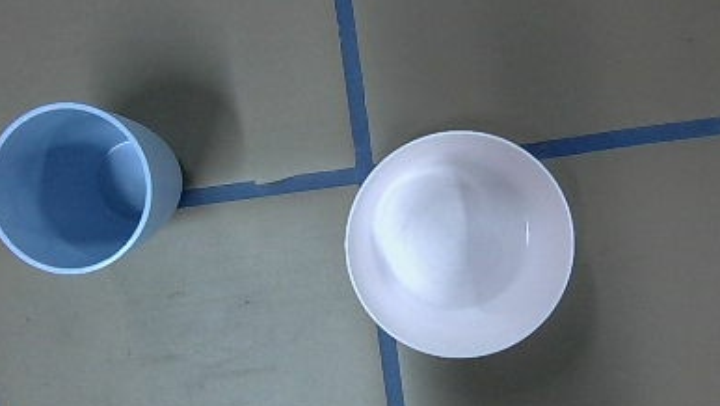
Q1. Does the cup located at <82, 181> have a width larger than 0.06 m? (yes/no)
A1. yes

Q2. distance camera the cup located at <82, 181>
A2. 0.489 m

